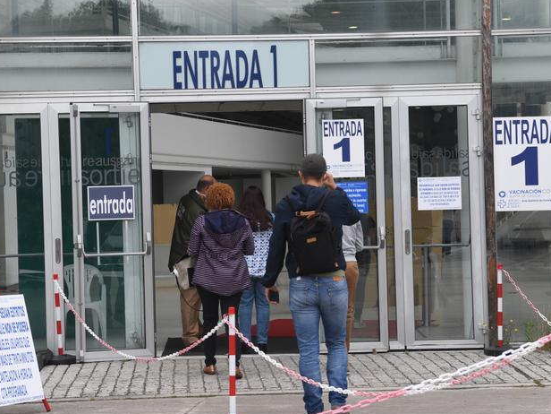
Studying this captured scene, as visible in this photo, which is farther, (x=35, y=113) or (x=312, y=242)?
(x=35, y=113)

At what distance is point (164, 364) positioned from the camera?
34.8 ft

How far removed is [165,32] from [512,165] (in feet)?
12.6

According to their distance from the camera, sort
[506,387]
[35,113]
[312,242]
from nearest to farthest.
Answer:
[312,242]
[506,387]
[35,113]

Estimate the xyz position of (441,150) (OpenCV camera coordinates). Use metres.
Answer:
(1.72, -0.58, 11.07)

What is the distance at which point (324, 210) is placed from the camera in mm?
7446

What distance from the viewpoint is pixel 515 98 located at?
36.6ft

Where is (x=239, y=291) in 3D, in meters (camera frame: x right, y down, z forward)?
(-0.32, 0.76, 9.51)

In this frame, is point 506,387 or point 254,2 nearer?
point 506,387

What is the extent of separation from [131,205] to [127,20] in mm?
1918

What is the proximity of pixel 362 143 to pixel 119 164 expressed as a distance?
251cm

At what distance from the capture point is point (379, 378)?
9.57 metres

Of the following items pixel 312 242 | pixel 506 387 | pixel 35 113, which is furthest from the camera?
pixel 35 113

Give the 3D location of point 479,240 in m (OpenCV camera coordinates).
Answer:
(2.12, 0.35, 11.05)

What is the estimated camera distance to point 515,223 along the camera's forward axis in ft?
36.4

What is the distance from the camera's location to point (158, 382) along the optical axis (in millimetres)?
9595

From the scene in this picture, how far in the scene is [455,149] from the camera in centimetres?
1106

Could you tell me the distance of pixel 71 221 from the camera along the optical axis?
1077cm

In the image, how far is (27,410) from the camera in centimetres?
851

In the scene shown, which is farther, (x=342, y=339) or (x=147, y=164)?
(x=147, y=164)

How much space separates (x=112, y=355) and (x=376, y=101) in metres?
3.75

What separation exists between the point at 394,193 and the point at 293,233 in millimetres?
3834

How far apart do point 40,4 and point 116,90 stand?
120 centimetres
